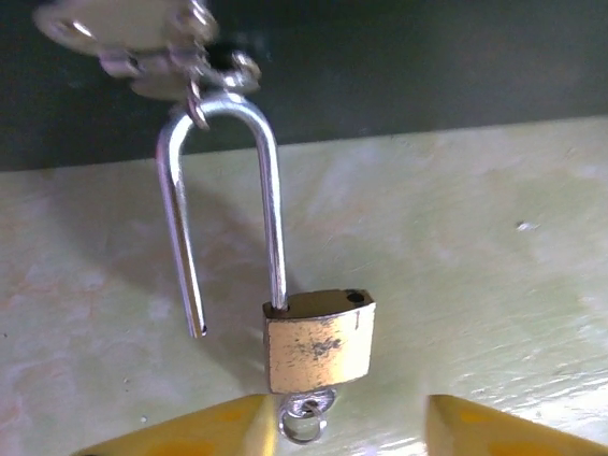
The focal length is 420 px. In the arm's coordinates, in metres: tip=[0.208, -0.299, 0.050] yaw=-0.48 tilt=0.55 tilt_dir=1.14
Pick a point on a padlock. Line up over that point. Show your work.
Padlock: at (319, 342)
Where the gripper would land: (351, 367)
Error right in the picture: about -0.008 m
Error up in the picture: about 0.008 m
Picture right, in the arm's axes = (cos(yaw), sin(yaw)) = (cos(-0.48), sin(-0.48)) = (0.887, -0.462)
Picture up, in the arm's axes = (-sin(yaw), cos(yaw)) = (0.462, 0.887)
Move = error right * picture right + error up * picture up = -0.008 * (0.887, -0.462) + 0.008 * (0.462, 0.887) = (-0.003, 0.011) m
New position = tip + move = (0.208, -0.299) + (-0.003, 0.011) = (0.205, -0.288) m
Length of the move = sqrt((-0.003)^2 + 0.011^2) = 0.011 m
Lined up to begin with (within 0.02 m)? 0.011 < 0.02, so yes
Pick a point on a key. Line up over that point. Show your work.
Key: at (305, 403)
Where the gripper would land: (351, 367)
Error right in the picture: about -0.015 m
Error up in the picture: about -0.015 m
Picture right, in the arm's axes = (cos(yaw), sin(yaw)) = (cos(-0.48), sin(-0.48)) = (0.887, -0.462)
Picture up, in the arm's axes = (-sin(yaw), cos(yaw)) = (0.462, 0.887)
Move = error right * picture right + error up * picture up = -0.015 * (0.887, -0.462) + (-0.015) * (0.462, 0.887) = (-0.020, -0.006) m
New position = tip + move = (0.208, -0.299) + (-0.020, -0.006) = (0.188, -0.305) m
Length of the move = sqrt((-0.020)^2 + (-0.006)^2) = 0.021 m
Lined up to begin with (within 0.02 m)? 0.021 >= 0.02, so no
